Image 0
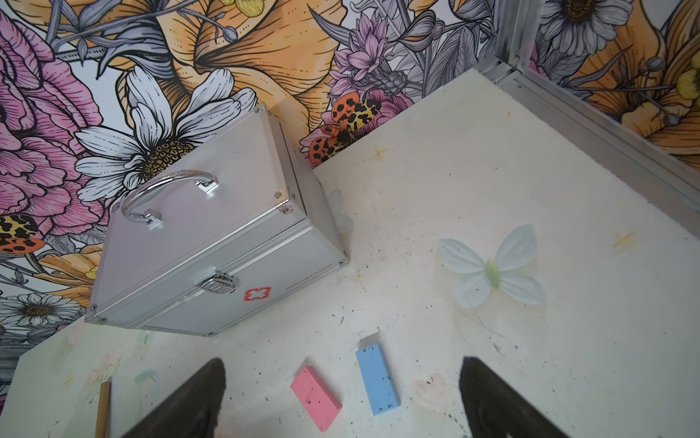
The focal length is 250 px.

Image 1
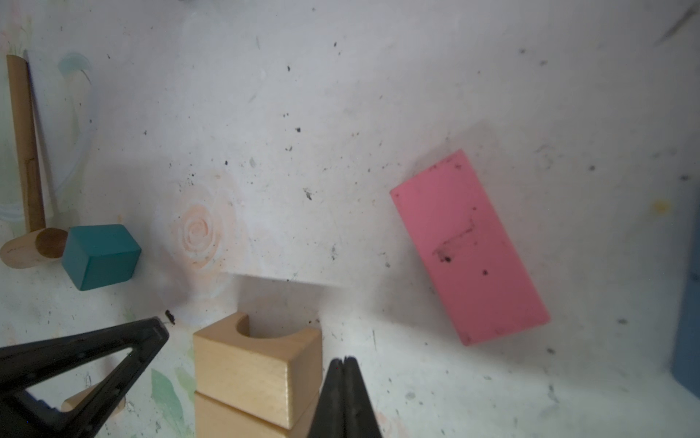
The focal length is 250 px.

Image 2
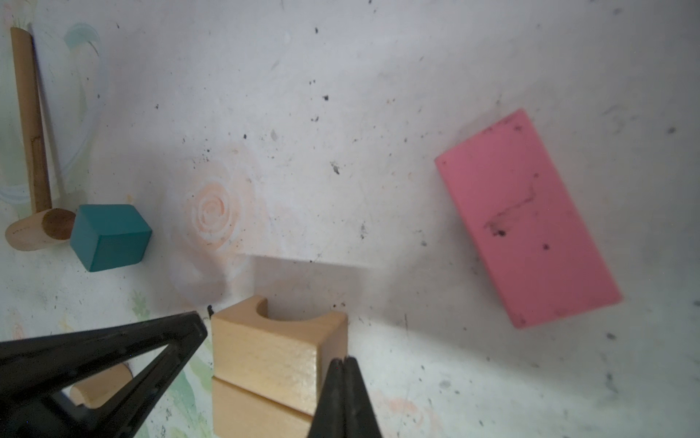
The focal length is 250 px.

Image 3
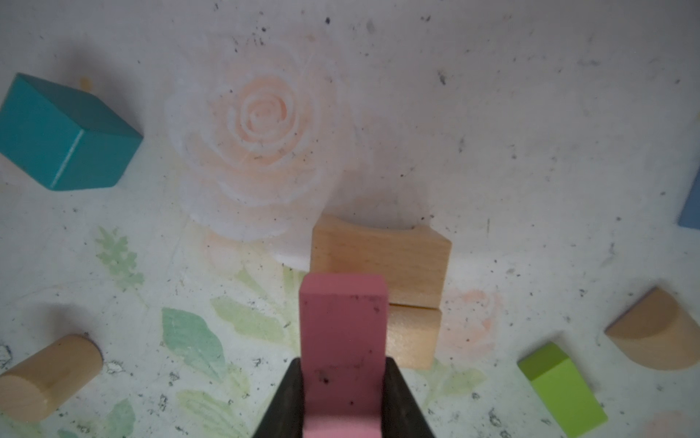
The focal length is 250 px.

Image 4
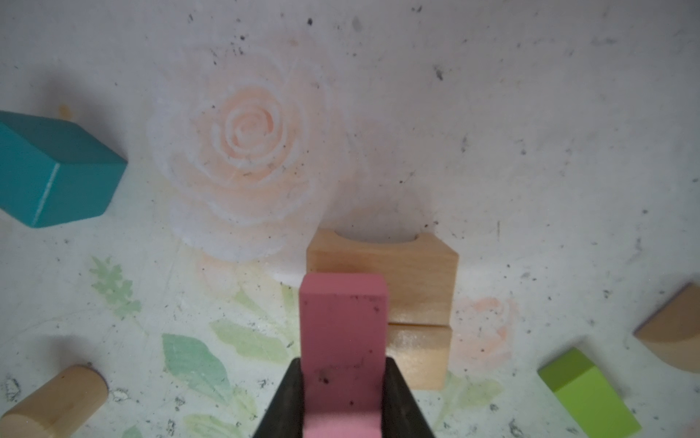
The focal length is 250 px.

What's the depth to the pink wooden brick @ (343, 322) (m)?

Depth: 0.078 m.

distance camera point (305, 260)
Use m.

It's roughly 0.128 m from the lens.

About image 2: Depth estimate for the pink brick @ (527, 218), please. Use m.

It's 0.077 m away.

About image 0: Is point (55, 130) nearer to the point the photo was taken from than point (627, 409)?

no

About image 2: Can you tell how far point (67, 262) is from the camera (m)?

That's 0.235 m.

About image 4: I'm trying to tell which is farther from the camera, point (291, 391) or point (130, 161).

Farther: point (130, 161)

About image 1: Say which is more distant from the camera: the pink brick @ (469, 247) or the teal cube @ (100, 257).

That's the teal cube.

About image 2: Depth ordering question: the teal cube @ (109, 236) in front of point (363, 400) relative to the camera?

no

